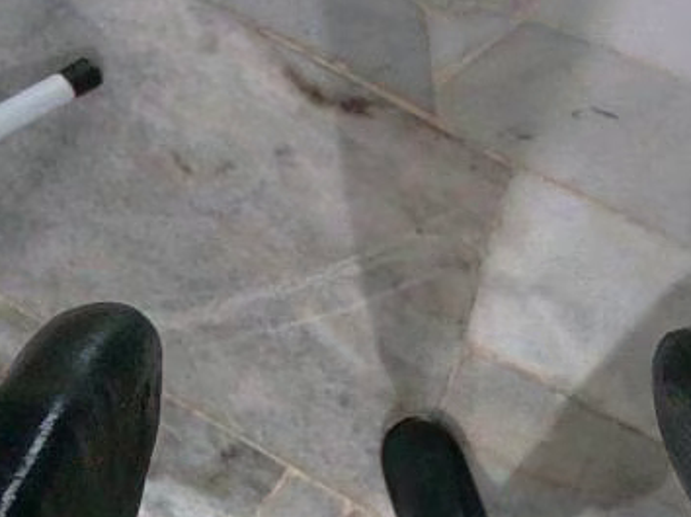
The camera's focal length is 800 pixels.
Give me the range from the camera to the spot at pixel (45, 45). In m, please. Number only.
0.721
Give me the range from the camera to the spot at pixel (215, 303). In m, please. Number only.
0.688
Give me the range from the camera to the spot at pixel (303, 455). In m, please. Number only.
0.669
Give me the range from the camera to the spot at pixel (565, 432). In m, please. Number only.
0.658
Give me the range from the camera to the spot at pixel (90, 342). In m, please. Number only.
0.086
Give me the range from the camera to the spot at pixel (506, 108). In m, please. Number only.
0.691
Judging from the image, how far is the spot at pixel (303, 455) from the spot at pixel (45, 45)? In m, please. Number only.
0.428
